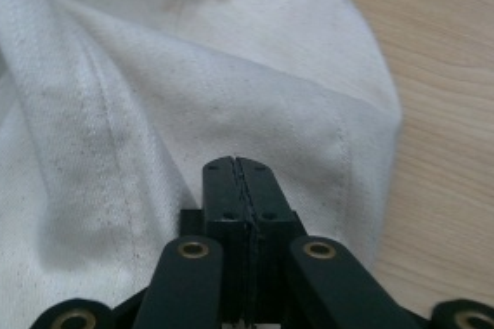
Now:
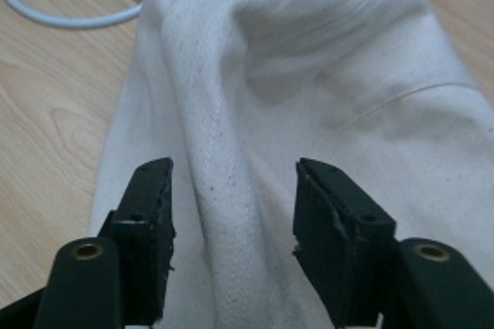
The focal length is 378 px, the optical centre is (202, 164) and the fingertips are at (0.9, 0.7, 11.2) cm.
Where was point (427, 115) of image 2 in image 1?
out of view
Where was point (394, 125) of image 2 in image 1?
out of view
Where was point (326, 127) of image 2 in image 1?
[164, 10]
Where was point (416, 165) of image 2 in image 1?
[252, 9]
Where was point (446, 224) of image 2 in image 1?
[291, 39]
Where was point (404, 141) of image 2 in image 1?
out of view
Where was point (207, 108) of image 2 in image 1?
out of view
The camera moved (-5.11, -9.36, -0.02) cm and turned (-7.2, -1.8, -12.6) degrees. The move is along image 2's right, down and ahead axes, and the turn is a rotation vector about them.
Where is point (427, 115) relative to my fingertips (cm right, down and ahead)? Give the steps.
Same point in image 1: out of view, so can't triangulate
Depth by eye ≈ 17.6 cm
Right of the camera = (x − centre x) × depth ÷ focal length = (427 − 202) × 17.6 ÷ 378 = 10.5 cm
Down from the camera = (y − centre y) × depth ÷ focal length = (115 − 164) × 17.6 ÷ 378 = -2.3 cm
From the fingertips = (right, down, depth) − fingertips = (10.5, -2.3, 17.6) − (0.9, 0.7, 11.2) = (9.6, -3.0, 6.4) cm
Would closing now pinch that exact spot? no
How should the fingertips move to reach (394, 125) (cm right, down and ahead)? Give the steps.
Same point in image 1: out of view, so can't triangulate
Depth by eye ≈ 18.1 cm
Right of the camera = (x − centre x) × depth ÷ focal length = (394 − 202) × 18.1 ÷ 378 = 9.2 cm
Down from the camera = (y − centre y) × depth ÷ focal length = (125 − 164) × 18.1 ÷ 378 = -1.9 cm
From the fingertips = (right, down, depth) − fingertips = (9.2, -1.9, 18.1) − (0.9, 0.7, 11.2) = (8.3, -2.6, 6.9) cm
Would closing now pinch that exact spot? no
